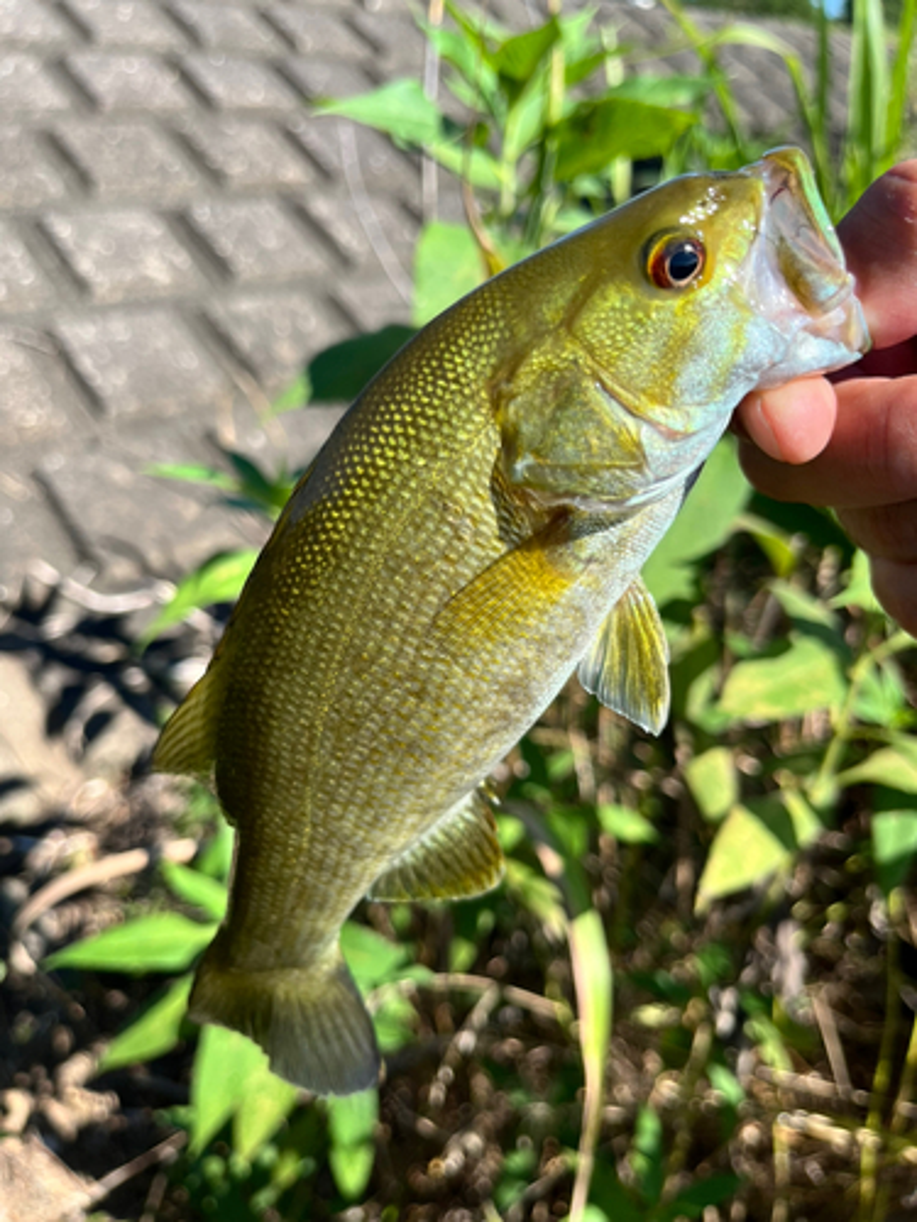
1. the depth at the green leaf at (140, 947) in centimeters? Leave out the unit.
53.1
2. What distance is there between the green leaf at (140, 947) and the spot at pixel (646, 763) in centimeters? Leave out the unit.
23.5
3. The spot at pixel (275, 890) is how far from the spot at pixel (747, 685) in centimeters? Leave out the unit.
16.8
